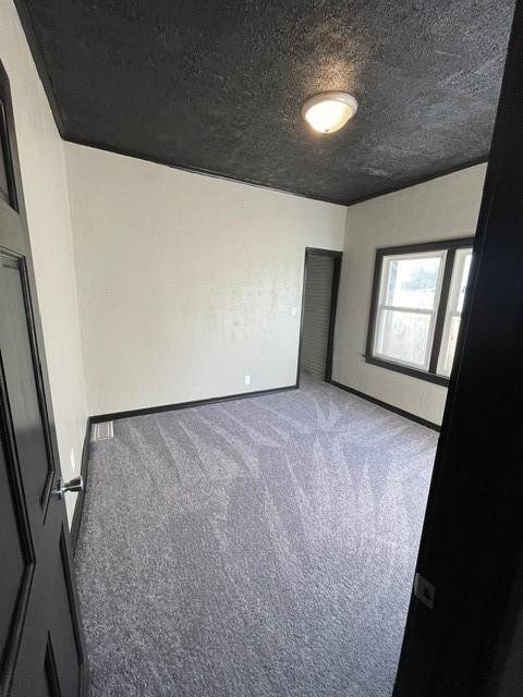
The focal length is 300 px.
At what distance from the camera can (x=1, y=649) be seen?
18.6 inches

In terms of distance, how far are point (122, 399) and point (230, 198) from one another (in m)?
2.54

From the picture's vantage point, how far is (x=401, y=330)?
3.71m

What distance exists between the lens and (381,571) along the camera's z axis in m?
1.67

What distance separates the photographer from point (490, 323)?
448mm

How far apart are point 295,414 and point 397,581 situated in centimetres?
210

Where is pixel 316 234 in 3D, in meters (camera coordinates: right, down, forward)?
(0.76, -1.56, 4.11)

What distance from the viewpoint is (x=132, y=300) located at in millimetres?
3100

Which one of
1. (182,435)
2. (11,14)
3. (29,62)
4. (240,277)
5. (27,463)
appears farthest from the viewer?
(240,277)

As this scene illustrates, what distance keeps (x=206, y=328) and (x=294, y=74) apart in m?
2.42

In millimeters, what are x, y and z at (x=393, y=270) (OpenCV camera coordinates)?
(1667, -981, 3770)

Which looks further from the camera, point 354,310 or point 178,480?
point 354,310

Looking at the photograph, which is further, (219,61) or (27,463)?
(219,61)

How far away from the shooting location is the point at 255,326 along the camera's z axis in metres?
3.90

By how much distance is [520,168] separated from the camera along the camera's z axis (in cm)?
41

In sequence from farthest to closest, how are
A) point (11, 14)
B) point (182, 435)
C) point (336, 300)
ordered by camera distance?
point (336, 300), point (182, 435), point (11, 14)

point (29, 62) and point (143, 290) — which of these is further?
point (143, 290)

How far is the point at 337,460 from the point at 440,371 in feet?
5.23

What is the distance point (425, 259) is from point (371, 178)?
43.0 inches

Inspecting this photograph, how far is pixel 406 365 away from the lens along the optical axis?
3627mm

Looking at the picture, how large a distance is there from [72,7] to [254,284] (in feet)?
8.63

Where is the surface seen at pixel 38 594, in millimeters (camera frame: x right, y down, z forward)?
(-491, 542, 660)

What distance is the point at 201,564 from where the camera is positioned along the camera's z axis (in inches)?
64.2
